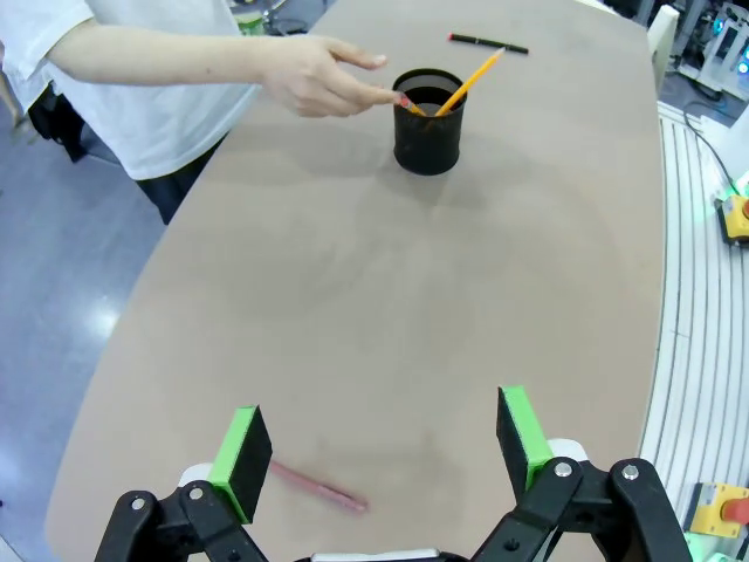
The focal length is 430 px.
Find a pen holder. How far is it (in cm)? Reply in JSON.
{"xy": [427, 141], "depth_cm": 44.6}
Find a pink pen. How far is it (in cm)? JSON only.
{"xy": [293, 477], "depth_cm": 37.4}
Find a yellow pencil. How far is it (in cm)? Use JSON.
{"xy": [464, 88], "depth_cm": 40.5}
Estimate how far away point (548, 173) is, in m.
0.493
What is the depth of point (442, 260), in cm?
45.7
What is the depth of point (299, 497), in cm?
37.1
